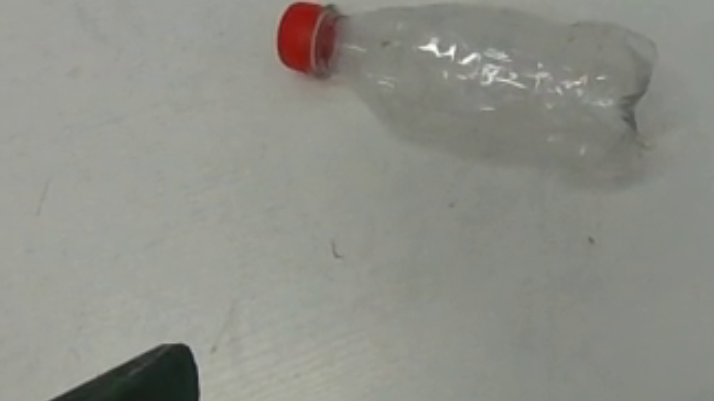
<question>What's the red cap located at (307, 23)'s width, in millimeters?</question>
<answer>23 millimeters</answer>
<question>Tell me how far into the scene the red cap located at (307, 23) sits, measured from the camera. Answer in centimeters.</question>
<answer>36.7 centimeters</answer>
